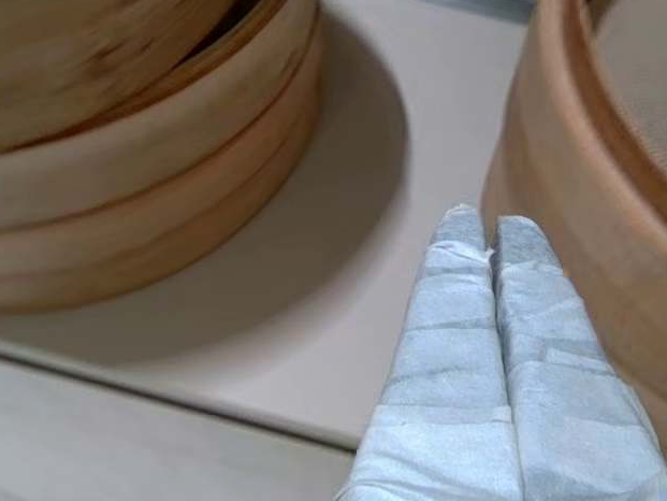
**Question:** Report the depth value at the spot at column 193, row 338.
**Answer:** Looks like 32.3 cm.

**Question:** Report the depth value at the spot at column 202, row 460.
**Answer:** Looks like 38.7 cm.

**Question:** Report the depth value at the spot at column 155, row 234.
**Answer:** Looks like 30.7 cm.

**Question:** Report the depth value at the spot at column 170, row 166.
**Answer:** Looks like 28.0 cm.

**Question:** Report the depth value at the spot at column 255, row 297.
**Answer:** Looks like 33.2 cm.

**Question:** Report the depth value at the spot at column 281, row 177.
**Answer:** Looks like 35.2 cm.

